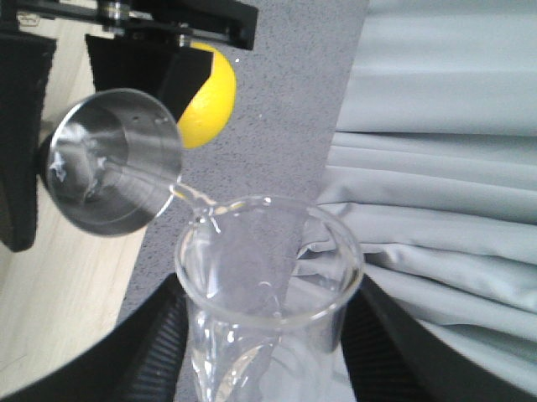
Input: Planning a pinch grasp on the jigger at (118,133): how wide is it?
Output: Around 4.3 cm across.
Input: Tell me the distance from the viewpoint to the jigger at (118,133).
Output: About 13.0 cm from the camera.
